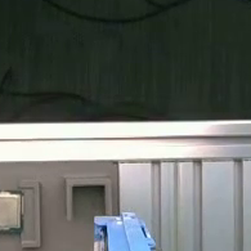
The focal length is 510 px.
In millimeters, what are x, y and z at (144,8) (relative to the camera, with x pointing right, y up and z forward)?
(49, 303, 1346)

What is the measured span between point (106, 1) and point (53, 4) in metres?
0.136

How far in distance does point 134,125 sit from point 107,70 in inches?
33.87

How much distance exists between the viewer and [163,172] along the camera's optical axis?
1.581 ft

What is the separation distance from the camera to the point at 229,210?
48.9 centimetres

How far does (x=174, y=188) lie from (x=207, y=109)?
89.9 centimetres

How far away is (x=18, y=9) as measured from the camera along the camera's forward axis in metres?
1.303

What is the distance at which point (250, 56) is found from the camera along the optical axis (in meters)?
1.379

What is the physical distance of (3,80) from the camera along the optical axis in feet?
4.245

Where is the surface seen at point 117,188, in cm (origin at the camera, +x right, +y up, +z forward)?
(-0.7, -5.9, 47.3)

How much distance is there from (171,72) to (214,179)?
88.4 centimetres

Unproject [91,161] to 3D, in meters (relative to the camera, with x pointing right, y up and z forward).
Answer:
(-0.031, -0.034, 0.472)

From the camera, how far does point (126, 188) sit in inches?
18.79

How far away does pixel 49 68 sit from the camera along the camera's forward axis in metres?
1.310

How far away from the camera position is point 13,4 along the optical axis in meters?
1.302

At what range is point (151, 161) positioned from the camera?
0.484m
